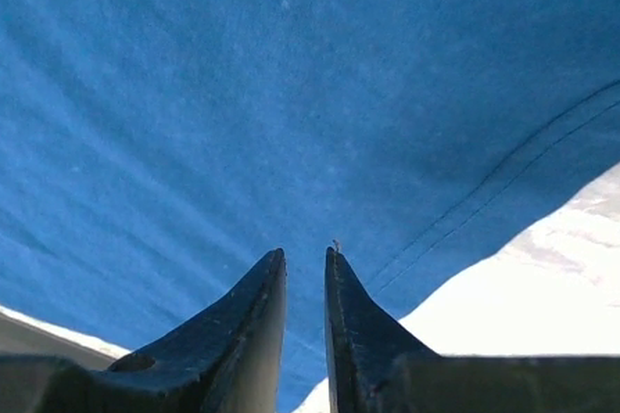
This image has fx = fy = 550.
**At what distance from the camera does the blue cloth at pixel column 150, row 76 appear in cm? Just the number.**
17.1

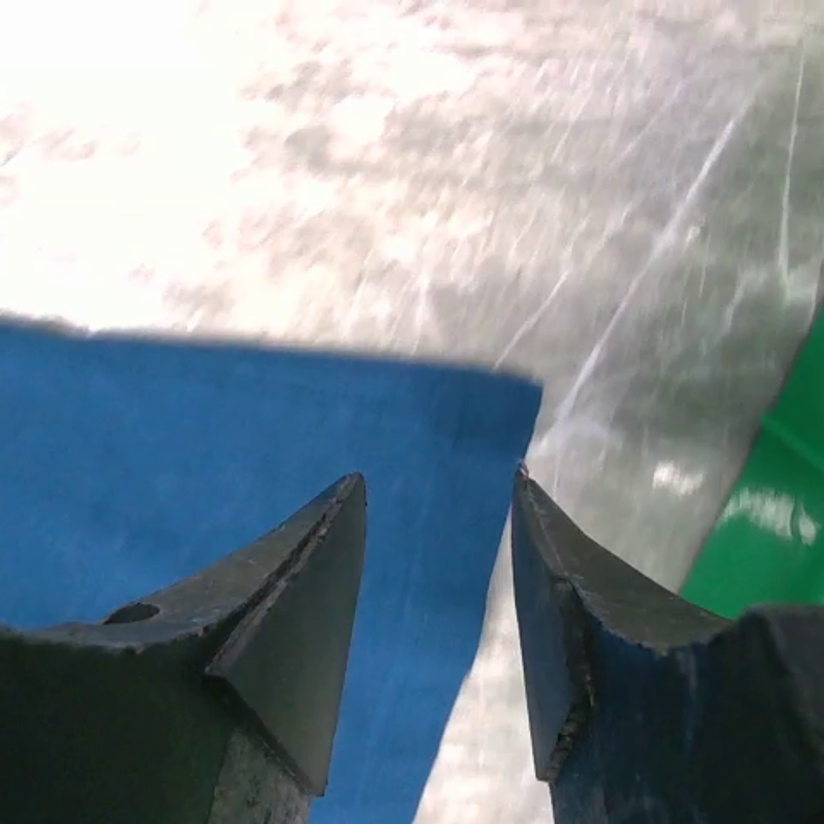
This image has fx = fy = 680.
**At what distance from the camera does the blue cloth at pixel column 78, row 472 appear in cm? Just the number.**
18.1

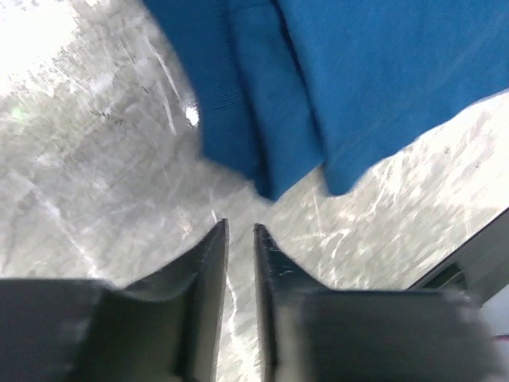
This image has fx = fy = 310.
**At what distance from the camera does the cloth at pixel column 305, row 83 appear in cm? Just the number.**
15.6

